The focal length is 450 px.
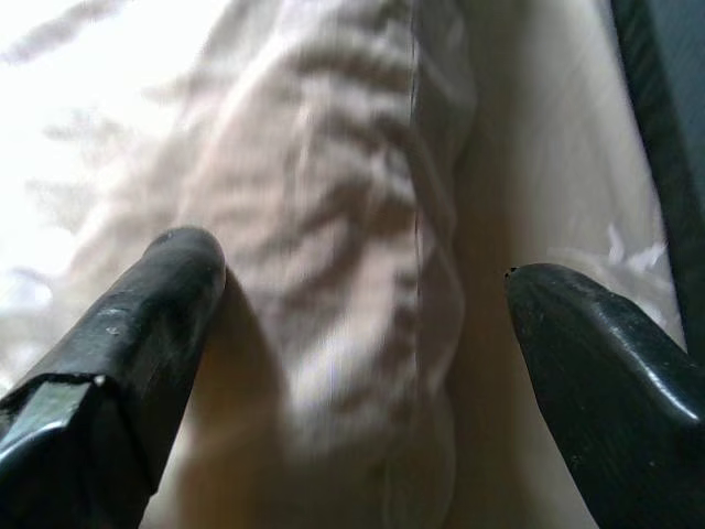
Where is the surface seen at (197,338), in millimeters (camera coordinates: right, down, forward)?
(-28, 14, 79)

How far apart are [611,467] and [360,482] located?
0.051m

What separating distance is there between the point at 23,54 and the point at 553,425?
0.630 feet

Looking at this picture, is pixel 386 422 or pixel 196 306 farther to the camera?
pixel 386 422

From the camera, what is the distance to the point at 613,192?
0.253m

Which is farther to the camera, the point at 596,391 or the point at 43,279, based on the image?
the point at 43,279

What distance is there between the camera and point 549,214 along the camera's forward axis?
0.810 ft

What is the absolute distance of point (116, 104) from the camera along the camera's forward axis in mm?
131

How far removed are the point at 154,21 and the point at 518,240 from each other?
0.639 feet

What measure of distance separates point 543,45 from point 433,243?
0.226 m

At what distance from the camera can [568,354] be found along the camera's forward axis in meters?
0.076

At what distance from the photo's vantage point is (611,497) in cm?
6.7

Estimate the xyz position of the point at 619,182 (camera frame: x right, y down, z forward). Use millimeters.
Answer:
(155, -46, 255)

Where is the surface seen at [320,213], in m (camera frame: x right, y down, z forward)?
(-0.009, -0.013, 0.116)

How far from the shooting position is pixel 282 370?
0.095 m

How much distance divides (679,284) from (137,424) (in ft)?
0.876

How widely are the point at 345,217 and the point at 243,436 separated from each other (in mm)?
61

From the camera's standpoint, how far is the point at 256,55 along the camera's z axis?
0.438 ft

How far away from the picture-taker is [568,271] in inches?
3.39

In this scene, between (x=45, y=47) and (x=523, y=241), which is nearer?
(x=45, y=47)

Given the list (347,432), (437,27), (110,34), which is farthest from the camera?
(437,27)

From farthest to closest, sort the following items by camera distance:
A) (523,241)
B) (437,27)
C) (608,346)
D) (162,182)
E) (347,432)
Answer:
(523,241) > (437,27) > (162,182) > (347,432) > (608,346)

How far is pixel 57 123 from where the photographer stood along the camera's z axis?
0.131 metres
